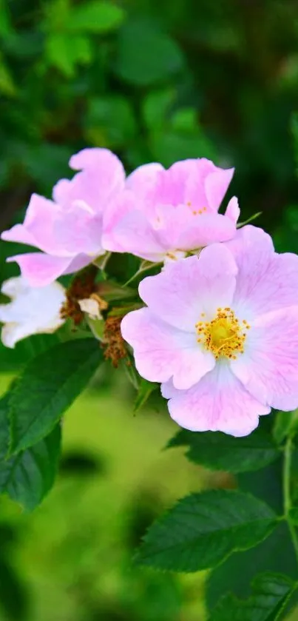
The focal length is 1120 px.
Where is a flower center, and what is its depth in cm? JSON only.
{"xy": [222, 334], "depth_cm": 31.7}
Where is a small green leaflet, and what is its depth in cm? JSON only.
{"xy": [205, 530], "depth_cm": 33.6}
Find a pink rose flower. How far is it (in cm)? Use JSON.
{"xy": [171, 211], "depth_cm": 30.7}
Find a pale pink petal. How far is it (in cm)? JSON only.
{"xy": [216, 404], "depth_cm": 30.0}
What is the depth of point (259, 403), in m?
0.301
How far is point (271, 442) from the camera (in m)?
0.352
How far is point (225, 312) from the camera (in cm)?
31.6
